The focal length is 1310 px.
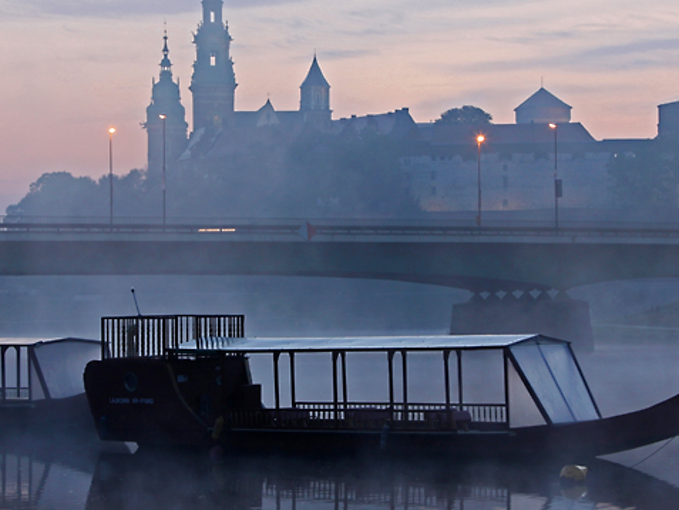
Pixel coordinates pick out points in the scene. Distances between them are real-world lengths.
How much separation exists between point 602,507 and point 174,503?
32.5 feet

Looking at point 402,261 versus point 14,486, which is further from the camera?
point 402,261

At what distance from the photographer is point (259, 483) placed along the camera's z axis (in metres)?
33.2

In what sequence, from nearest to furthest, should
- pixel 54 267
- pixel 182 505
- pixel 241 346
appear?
pixel 182 505 → pixel 241 346 → pixel 54 267

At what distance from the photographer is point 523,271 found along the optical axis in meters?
76.1

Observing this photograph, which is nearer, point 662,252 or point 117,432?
point 117,432

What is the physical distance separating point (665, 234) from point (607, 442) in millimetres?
45256

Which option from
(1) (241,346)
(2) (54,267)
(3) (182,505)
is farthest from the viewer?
(2) (54,267)

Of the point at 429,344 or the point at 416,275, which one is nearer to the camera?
the point at 429,344

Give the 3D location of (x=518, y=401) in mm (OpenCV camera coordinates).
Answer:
(5058, 4116, 36869)

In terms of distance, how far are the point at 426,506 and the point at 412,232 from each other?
50.3 m

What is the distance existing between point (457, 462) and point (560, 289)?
47.2 metres

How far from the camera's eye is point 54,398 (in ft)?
146

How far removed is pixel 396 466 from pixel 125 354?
29.7 ft

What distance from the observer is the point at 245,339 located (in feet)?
129

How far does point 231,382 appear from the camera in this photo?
37.2 metres

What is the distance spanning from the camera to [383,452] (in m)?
34.3

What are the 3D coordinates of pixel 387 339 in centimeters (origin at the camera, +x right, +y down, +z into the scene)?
(135, 236, 3644)

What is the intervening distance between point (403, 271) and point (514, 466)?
3897 cm

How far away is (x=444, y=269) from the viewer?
73255mm

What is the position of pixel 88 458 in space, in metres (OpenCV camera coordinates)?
(-7.59, 6.14, 39.43)

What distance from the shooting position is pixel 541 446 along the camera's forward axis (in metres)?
33.1

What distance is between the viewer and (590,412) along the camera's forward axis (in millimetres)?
35575
